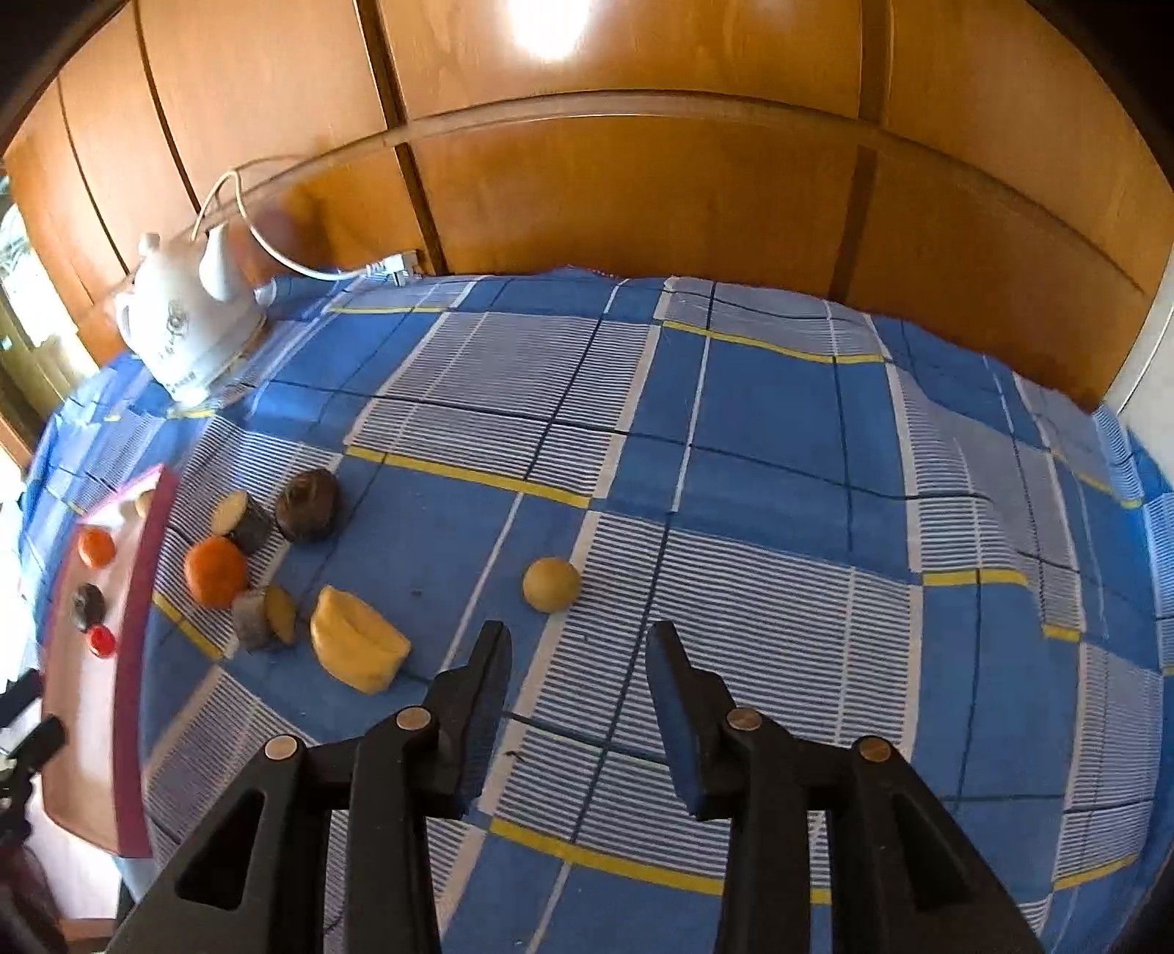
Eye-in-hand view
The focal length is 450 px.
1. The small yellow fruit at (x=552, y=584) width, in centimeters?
2.5
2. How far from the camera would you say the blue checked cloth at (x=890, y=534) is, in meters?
0.195
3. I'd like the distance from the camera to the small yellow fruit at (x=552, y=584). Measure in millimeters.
188
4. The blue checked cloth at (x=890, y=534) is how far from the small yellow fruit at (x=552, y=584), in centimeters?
17.5
